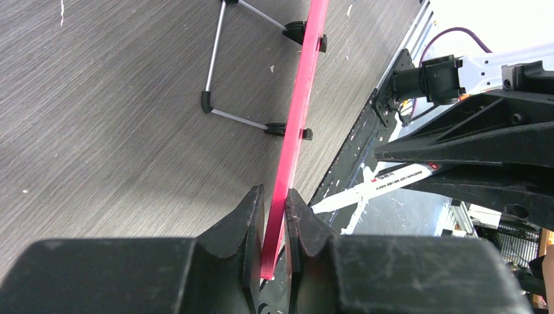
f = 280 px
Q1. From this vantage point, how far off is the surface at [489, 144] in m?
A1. Depth: 0.14 meters.

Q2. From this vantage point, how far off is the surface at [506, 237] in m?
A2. Depth: 3.34 meters.

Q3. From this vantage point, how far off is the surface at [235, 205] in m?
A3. Depth: 0.37 meters.

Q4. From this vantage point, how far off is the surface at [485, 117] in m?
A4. Depth: 0.16 meters.

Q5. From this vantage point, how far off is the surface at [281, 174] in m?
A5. Depth: 0.13 meters.

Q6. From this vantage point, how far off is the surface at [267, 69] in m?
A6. Depth: 0.40 meters.

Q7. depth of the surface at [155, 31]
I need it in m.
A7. Maybe 0.30 meters.

